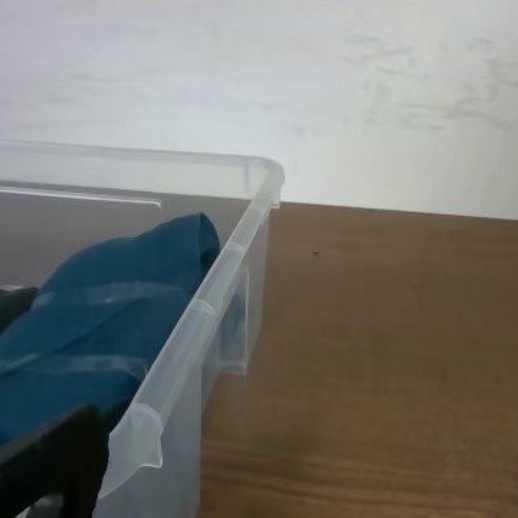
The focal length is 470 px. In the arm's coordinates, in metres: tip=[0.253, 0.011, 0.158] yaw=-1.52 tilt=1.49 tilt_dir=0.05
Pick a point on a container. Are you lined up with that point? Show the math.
Container: at (7, 202)
Spot straight below the gripper: below the picture
Gap right in the picture ≈ -0.260 m
Gap up in the picture ≈ 0.283 m
Picture right, in the arm's axes = (cos(yaw), sin(yaw)) = (cos(-1.52), sin(-1.52)) = (0.051, -0.999)
Picture up, in the arm's axes = (-sin(yaw), cos(yaw)) = (0.999, 0.051)
Move = gap right · picture right + gap up · picture up = -0.260 · (0.051, -0.999) + 0.283 · (0.999, 0.051) = (0.269, 0.274) m
Goal = tip + move = (0.253, 0.011) + (0.269, 0.274) = (0.522, 0.285) m
Length of the move = √(0.269² + 0.274²) = 0.384 m
Lined up (within 0.02 m)? 0.384 ≥ 0.02, so no
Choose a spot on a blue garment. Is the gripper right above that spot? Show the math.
Blue garment: at (68, 359)
Spot straight below the gripper: below the picture
Gap right in the picture ≈ -0.136 m
Gap up in the picture ≈ 0.124 m
Picture right, in the arm's axes = (cos(yaw), sin(yaw)) = (cos(-1.52), sin(-1.52)) = (0.051, -0.999)
Picture up, in the arm's axes = (-sin(yaw), cos(yaw)) = (0.999, 0.051)
Move = gap right · picture right + gap up · picture up = -0.136 · (0.051, -0.999) + 0.124 · (0.999, 0.051) = (0.117, 0.142) m
Goal = tip + move = (0.253, 0.011) + (0.117, 0.142) = (0.370, 0.153) m
Length of the move = √(0.117² + 0.142²) = 0.184 m
Lined up (within 0.02 m)? 0.184 ≥ 0.02, so no
